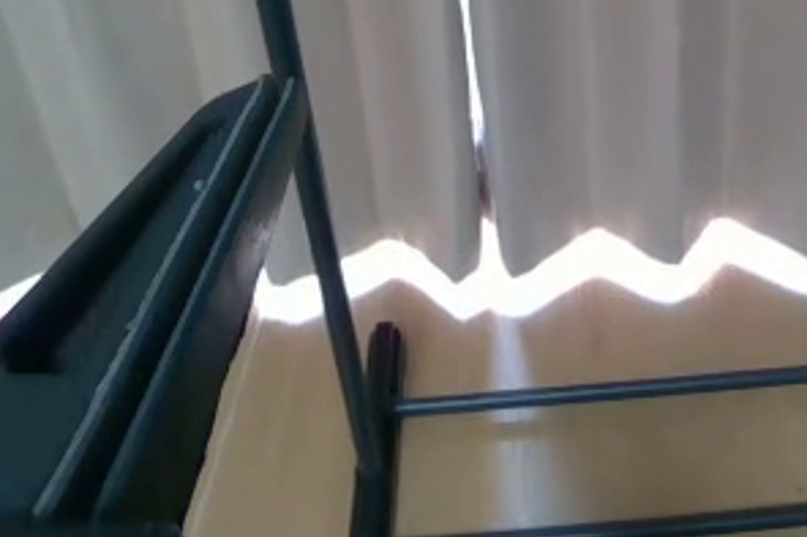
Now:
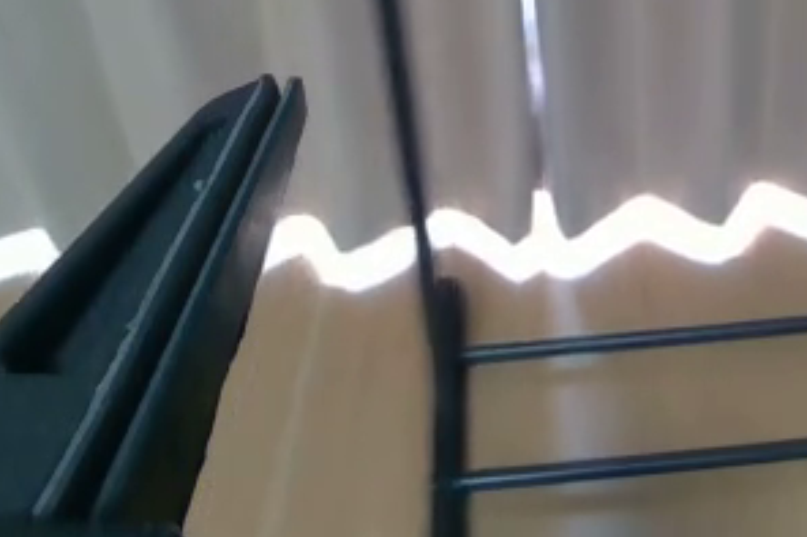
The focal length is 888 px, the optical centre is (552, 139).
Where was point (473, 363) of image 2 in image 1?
[404, 417]
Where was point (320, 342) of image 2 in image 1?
[247, 388]
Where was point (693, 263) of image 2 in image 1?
[648, 303]
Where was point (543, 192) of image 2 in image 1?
[489, 223]
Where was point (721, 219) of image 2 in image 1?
[677, 257]
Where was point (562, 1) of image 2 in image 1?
[504, 32]
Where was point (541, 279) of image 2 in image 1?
[486, 318]
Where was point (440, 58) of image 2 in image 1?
[377, 89]
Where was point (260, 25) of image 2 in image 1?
[191, 46]
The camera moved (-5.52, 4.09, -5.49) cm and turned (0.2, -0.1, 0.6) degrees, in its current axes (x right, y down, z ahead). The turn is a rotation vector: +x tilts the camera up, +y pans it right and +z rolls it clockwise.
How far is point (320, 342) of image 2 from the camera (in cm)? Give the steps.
Same point in image 1: (247, 388)
Lens distortion: small
With the camera's turn undone = (247, 388) rotated by (-0.2, 0.1, -0.6) degrees = (251, 394)
Disparity in x = 251 − 320 = -69 px
Pixels from centre = 251 − 552 = -301 px
Depth = (focal length × move right − pixels from centre × move ahead) / disparity = (888 × (-5.52) − (-301) × (-5.49)) / (-69) = (-4901.76 − 1652.49) / (-69) = -6554.25 / (-69) = 95.0 cm
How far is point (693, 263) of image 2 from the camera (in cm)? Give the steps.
Same point in image 1: (648, 303)
Lens distortion: small
With the camera's turn undone = (648, 303) rotated by (-0.2, 0.1, -0.6) degrees = (651, 305)
Disparity in x = 651 − 693 = -42 px
Pixels from centre = 651 − 552 = 99 px
Depth = (focal length × move right − pixels from centre × move ahead) / disparity = (888 × (-5.52) − 99 × (-5.49)) / (-42) = (-4901.76 − (-543.51)) / (-42) = -4358.25 / (-42) = 103.8 cm
